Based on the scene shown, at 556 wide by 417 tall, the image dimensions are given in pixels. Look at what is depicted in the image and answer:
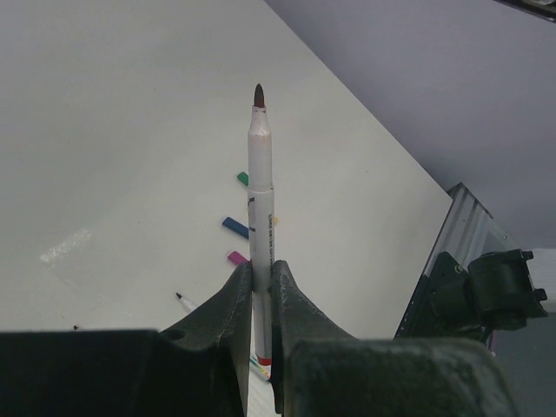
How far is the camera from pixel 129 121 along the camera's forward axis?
15.76 inches

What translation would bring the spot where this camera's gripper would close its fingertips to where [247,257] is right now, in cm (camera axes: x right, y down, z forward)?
(-3.3, 2.9, 25.0)

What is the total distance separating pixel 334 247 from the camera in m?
0.470

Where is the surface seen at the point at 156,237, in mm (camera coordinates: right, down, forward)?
(-133, 28, 358)

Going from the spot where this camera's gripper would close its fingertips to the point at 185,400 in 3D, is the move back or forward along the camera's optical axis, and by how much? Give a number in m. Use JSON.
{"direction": "back", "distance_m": 0.109}

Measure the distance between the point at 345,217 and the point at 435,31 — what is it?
0.352 m

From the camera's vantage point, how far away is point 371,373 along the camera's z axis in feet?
0.107

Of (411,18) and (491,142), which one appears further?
(491,142)

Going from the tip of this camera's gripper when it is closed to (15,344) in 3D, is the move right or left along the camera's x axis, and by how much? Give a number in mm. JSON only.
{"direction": "left", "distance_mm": 19}

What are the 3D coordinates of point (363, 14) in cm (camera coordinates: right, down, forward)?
(14.5, -35.3, 60.0)

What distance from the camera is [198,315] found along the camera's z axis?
87 mm

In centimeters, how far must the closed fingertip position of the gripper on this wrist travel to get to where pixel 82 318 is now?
23.4

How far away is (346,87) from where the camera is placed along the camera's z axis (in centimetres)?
65.5

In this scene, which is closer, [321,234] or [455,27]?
[321,234]

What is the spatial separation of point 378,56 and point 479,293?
0.451 metres

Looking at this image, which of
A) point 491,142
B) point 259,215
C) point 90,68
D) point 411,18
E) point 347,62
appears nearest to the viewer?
point 259,215

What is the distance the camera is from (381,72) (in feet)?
2.103

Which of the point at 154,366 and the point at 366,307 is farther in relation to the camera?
the point at 366,307

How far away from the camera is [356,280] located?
46.3 centimetres

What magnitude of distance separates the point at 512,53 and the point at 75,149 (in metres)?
0.628

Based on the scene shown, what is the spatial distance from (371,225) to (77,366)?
517 mm

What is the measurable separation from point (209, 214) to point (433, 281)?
0.361 meters

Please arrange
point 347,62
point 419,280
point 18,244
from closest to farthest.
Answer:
point 18,244 → point 419,280 → point 347,62

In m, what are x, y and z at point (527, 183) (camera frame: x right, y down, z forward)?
(0.453, -0.051, 0.617)

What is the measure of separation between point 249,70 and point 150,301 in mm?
385

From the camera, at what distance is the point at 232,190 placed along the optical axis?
1.409 ft

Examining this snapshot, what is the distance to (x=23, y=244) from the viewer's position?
0.978 ft
